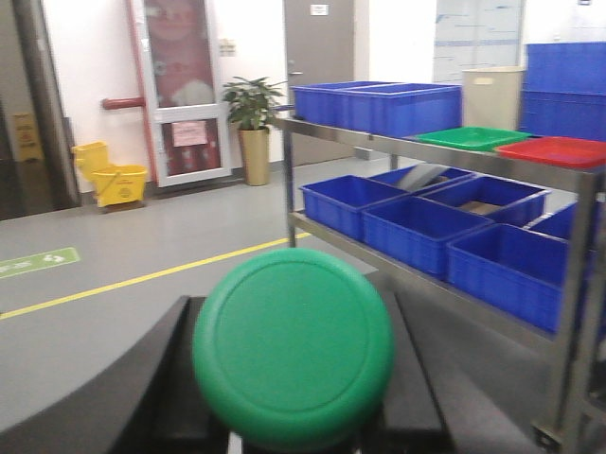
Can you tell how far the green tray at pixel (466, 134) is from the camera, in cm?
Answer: 169 cm
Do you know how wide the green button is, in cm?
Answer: 4 cm
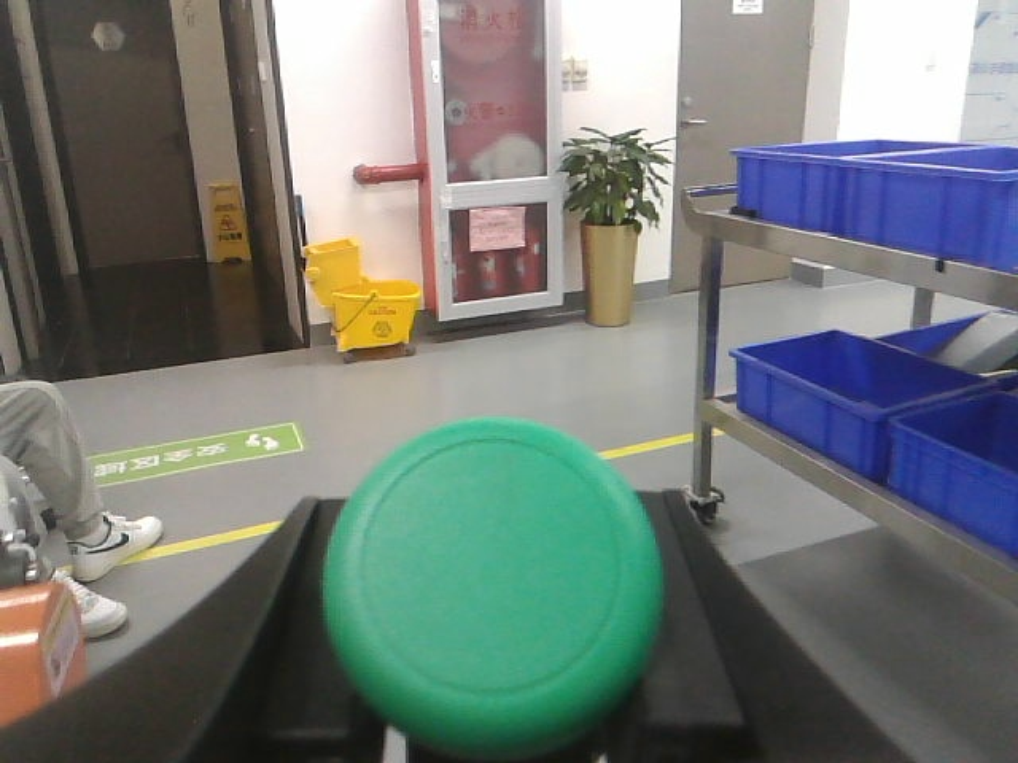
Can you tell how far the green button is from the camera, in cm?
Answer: 8 cm
